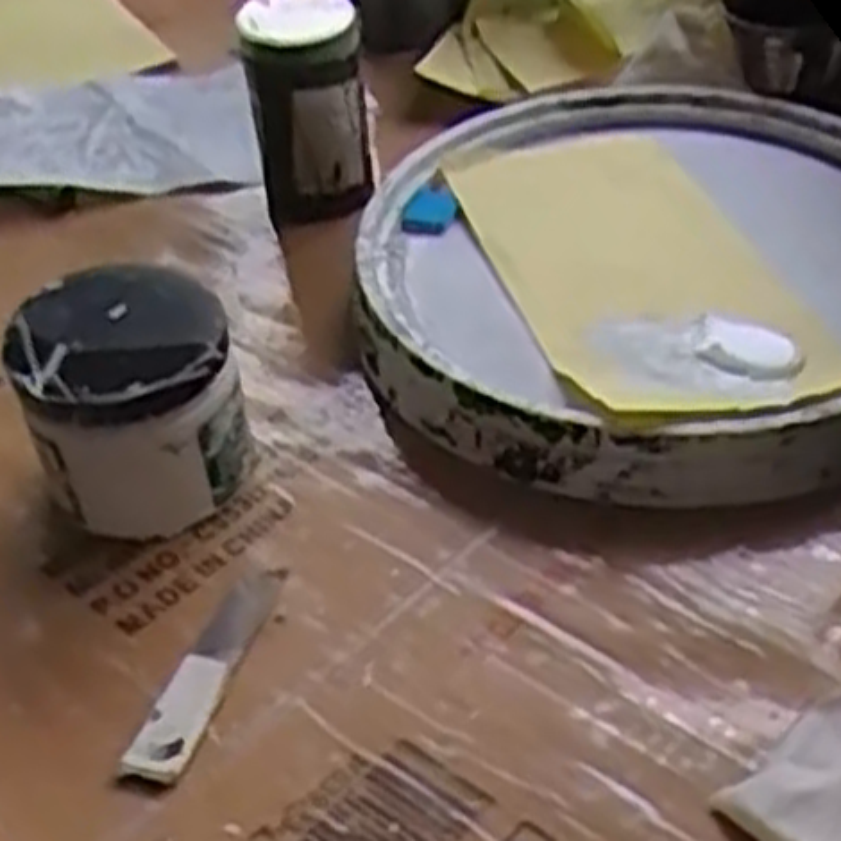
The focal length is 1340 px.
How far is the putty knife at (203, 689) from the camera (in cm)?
48.2
